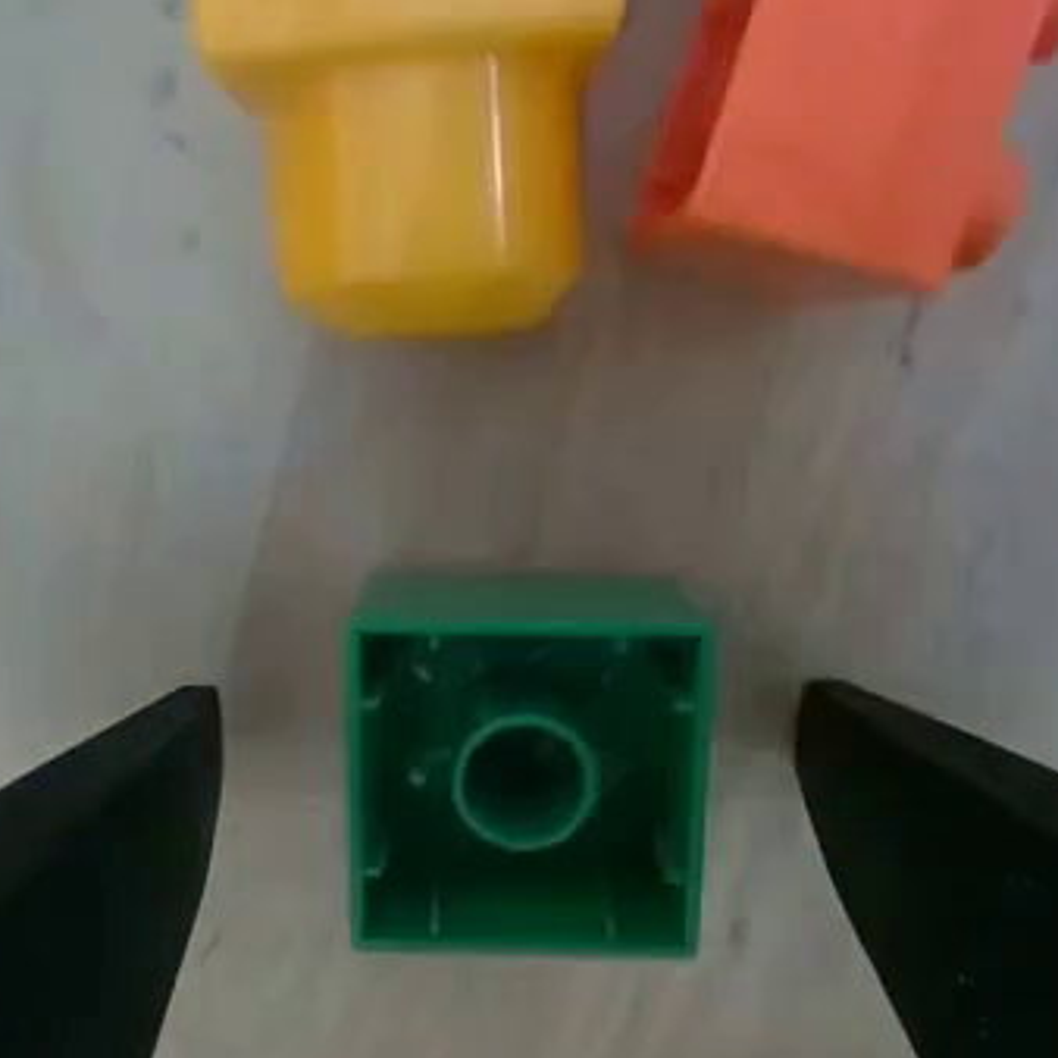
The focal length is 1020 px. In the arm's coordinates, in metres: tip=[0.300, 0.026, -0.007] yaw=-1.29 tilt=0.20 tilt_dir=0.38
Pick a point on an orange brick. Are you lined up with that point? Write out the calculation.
Orange brick: at (856, 107)
Going straight down, the gripper lands at: (502, 715)
Gap right in the image ~ 0.022 m
Gap up in the image ~ 0.053 m
Image right, in the arm's axes = (cos(yaw), sin(yaw)) = (cos(-1.29), sin(-1.29)) = (0.277, -0.961)
Image up, in the arm's axes = (-sin(yaw), cos(yaw)) = (0.961, 0.277)
Move = gap right * image right + gap up * image up = 0.022 * (0.277, -0.961) + 0.053 * (0.961, 0.277) = (0.057, -0.006) m
Target = tip + move = (0.300, 0.026) + (0.057, -0.006) = (0.357, 0.020) m
Length of the move = sqrt(0.057**2 + (-0.006)**2) = 0.057 m
Lined up (within 0.02 m)? 0.057 >= 0.02, so no
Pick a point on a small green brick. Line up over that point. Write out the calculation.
Small green brick: at (527, 762)
Going straight down, the gripper lands at: (502, 715)
Gap right in the image ~ 0.002 m
Gap up in the image ~ 0.002 m
Image right, in the arm's axes = (cos(yaw), sin(yaw)) = (cos(-1.29), sin(-1.29)) = (0.277, -0.961)
Image up, in the arm's axes = (-sin(yaw), cos(yaw)) = (0.961, 0.277)
Move = gap right * image right + gap up * image up = 0.002 * (0.277, -0.961) + 0.002 * (0.961, 0.277) = (0.002, -0.001) m
Target = tip + move = (0.300, 0.026) + (0.002, -0.001) = (0.302, 0.025) m
Length of the move = sqrt(0.002**2 + (-0.001)**2) = 0.002 m
Lined up to begin with (within 0.02 m)? 0.002 < 0.02, so yes
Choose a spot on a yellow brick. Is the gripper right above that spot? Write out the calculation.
Yellow brick: at (417, 123)
Going straight down, the gripper lands at: (502, 715)
Gap right in the image ~ -0.009 m
Gap up in the image ~ 0.053 m
Image right, in the arm's axes = (cos(yaw), sin(yaw)) = (cos(-1.29), sin(-1.29)) = (0.277, -0.961)
Image up, in the arm's axes = (-sin(yaw), cos(yaw)) = (0.961, 0.277)
Move = gap right * image right + gap up * image up = -0.009 * (0.277, -0.961) + 0.053 * (0.961, 0.277) = (0.048, 0.023) m
Target = tip + move = (0.300, 0.026) + (0.048, 0.023) = (0.348, 0.049) m
Length of the move = sqrt(0.048**2 + 0.023**2) = 0.053 m
Lined up (within 0.02 m)? 0.053 >= 0.02, so no
